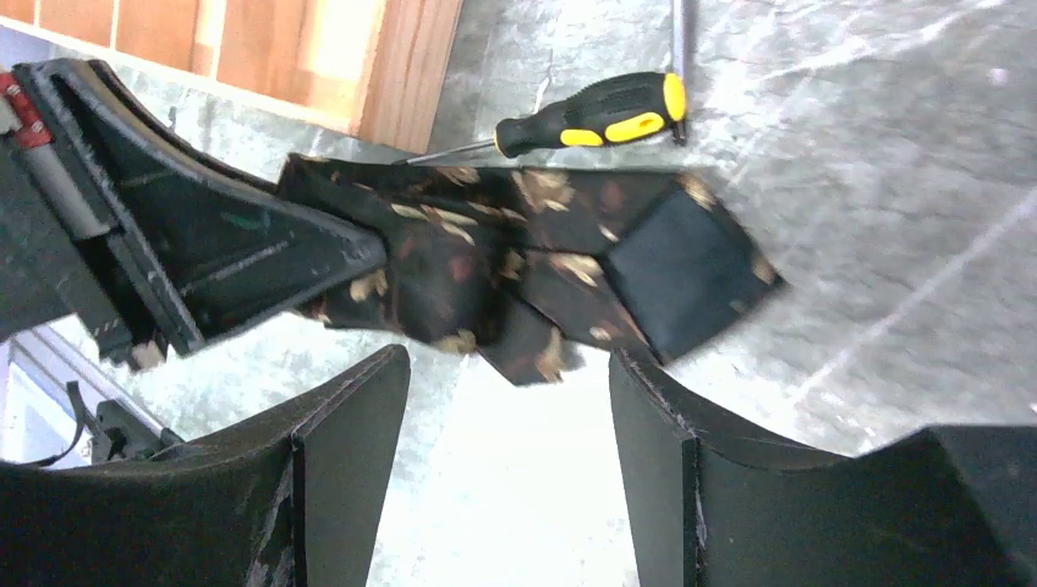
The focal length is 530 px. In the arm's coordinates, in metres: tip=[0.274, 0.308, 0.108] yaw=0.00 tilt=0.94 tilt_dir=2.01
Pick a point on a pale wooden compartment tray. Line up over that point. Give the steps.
Pale wooden compartment tray: at (329, 61)
Where the gripper would land: (621, 326)
Offset right in the picture ≈ -0.176 m
Offset up in the picture ≈ 0.144 m
Picture right, in the arm's axes = (cos(yaw), sin(yaw)) = (cos(0.00), sin(0.00)) = (1.000, 0.000)
Picture up, in the arm's axes = (-sin(yaw), cos(yaw)) = (0.000, 1.000)
Move = offset right × picture right + offset up × picture up = -0.176 × (1.000, 0.000) + 0.144 × (0.000, 1.000) = (-0.176, 0.144) m
Target = tip + move = (0.274, 0.308) + (-0.176, 0.144) = (0.098, 0.452) m
Length of the move = √((-0.176)² + 0.144²) = 0.227 m
Lined up to begin with (within 0.02 m)? 0.227 ≥ 0.02, so no
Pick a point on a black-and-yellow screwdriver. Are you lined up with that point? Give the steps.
Black-and-yellow screwdriver: at (624, 109)
Where the gripper would land: (621, 326)
Offset right in the picture ≈ 0.008 m
Offset up in the picture ≈ 0.085 m
Picture right, in the arm's axes = (cos(yaw), sin(yaw)) = (cos(0.00), sin(0.00)) = (1.000, 0.000)
Picture up, in the arm's axes = (-sin(yaw), cos(yaw)) = (0.000, 1.000)
Move = offset right × picture right + offset up × picture up = 0.008 × (1.000, 0.000) + 0.085 × (0.000, 1.000) = (0.008, 0.085) m
Target = tip + move = (0.274, 0.308) + (0.008, 0.085) = (0.282, 0.393) m
Length of the move = √(0.008² + 0.085²) = 0.085 m
Lined up (within 0.02 m)? 0.085 ≥ 0.02, so no
